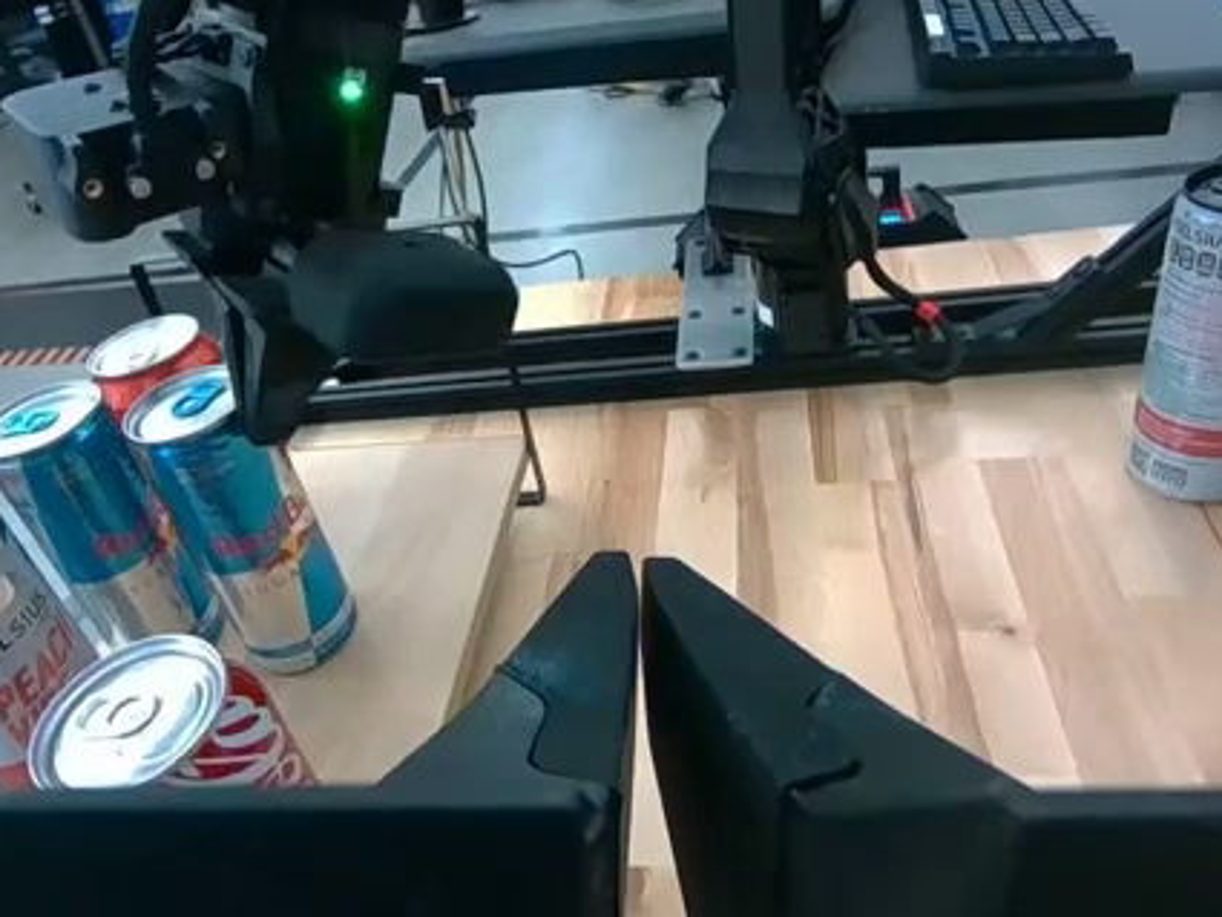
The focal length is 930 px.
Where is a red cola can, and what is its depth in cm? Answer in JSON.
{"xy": [162, 720], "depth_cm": 24.8}
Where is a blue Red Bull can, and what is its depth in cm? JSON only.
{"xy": [228, 481], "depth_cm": 36.5}
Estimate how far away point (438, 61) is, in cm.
96.4
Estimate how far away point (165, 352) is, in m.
0.438
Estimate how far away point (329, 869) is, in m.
0.035
